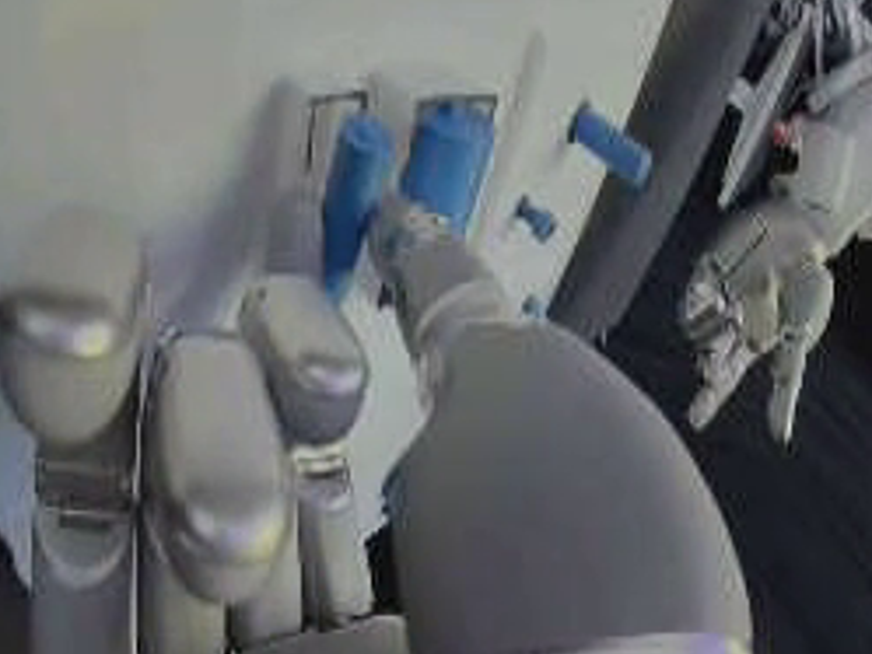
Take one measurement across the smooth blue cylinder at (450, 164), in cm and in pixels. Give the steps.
True size ≈ 2.4 cm
Edges: (410, 152), (481, 174)
Apparent size = √((481 - 410)² + (174 - 152)²) = 74 px
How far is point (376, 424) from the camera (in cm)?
26.8
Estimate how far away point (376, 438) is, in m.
0.28
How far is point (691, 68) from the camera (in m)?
0.34
